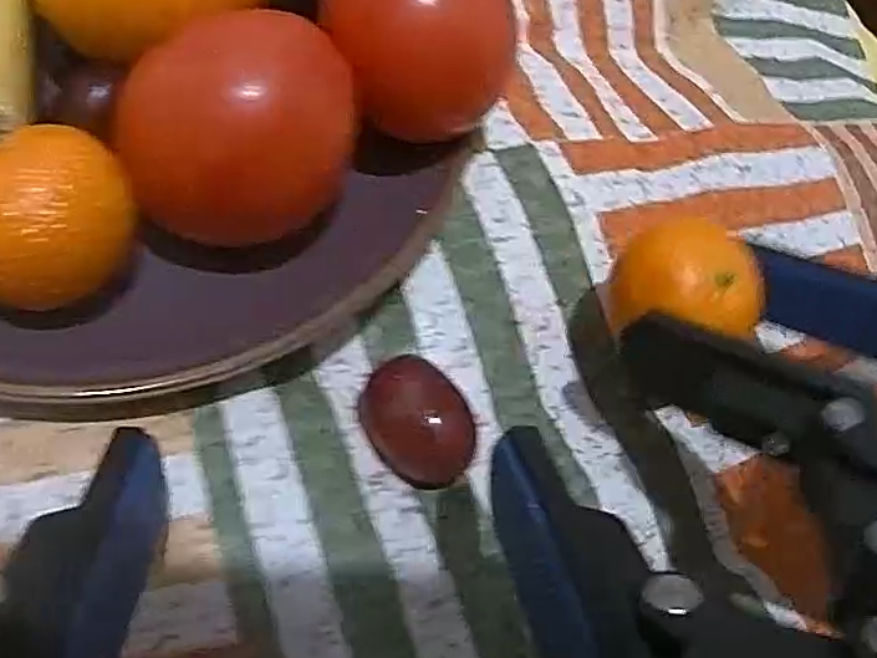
Question: Scanning the photo from its left edge to its right, does the centre come after or before the small orange @ column 49, row 203?
Answer: after

Question: To start with the leftmost of the two items in the image, which should the arm pick up, the small dark red fruit @ column 414, row 416 or the small orange @ column 49, row 203?
Answer: the small orange

